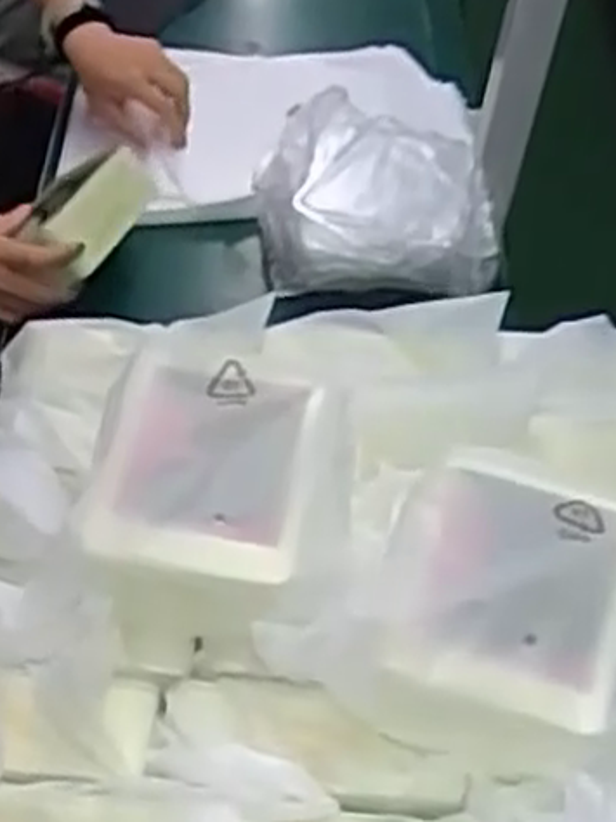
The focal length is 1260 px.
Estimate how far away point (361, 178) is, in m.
1.070
